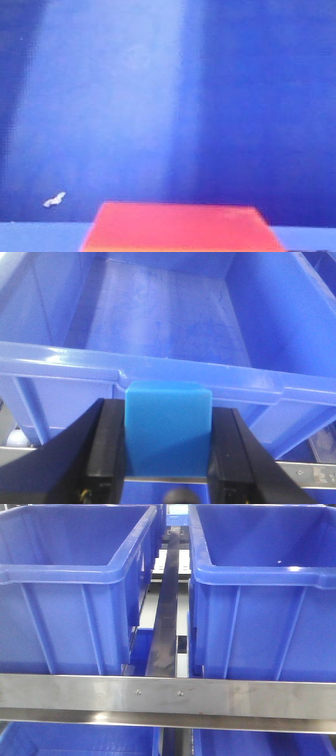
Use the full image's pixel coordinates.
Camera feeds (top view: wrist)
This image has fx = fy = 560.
Based on this photo, what's the distance between the surface at (257, 14) and the surface at (22, 240)?
Answer:
33.5 cm.
Compute the depth of the surface at (252, 80) in camera coordinates.
Answer:
41.9 cm.
How far is the surface at (252, 80) to the surface at (217, 41)?
Answer:
4.8 cm.
If I'm looking through this camera, how far away is the surface at (135, 157)?
Answer:
38.9 cm.
What's the depth to the surface at (70, 225)?
Answer:
17.4 cm.
Which is nearer to us in this shot, the surface at (22, 240) or the surface at (257, 14)?
Answer:
The surface at (22, 240).
